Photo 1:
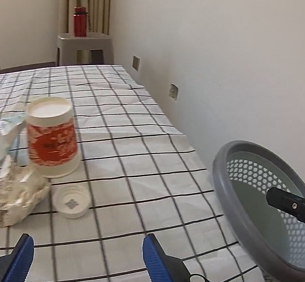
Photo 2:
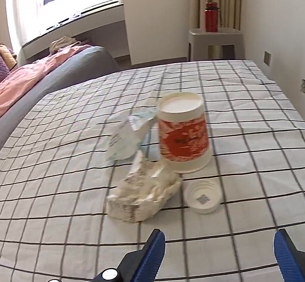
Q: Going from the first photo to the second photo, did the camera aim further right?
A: no
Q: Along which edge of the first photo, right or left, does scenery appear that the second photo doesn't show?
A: right
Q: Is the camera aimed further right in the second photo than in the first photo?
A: no
